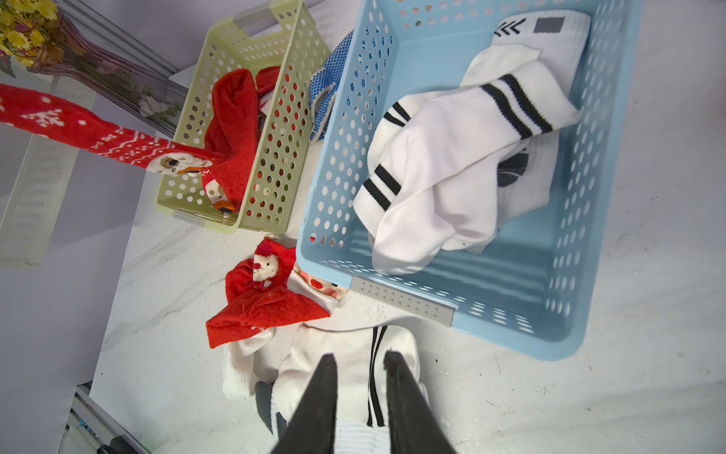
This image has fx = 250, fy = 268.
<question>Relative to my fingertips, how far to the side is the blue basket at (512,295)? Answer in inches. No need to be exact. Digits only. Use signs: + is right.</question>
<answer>5</answer>
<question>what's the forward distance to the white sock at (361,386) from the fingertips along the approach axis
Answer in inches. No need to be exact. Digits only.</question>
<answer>4</answer>
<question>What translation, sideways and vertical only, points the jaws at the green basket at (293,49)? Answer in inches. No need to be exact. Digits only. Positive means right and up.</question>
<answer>[-3, 5]</answer>
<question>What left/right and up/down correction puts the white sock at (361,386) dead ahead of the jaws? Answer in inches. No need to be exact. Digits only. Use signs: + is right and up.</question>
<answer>[0, -6]</answer>
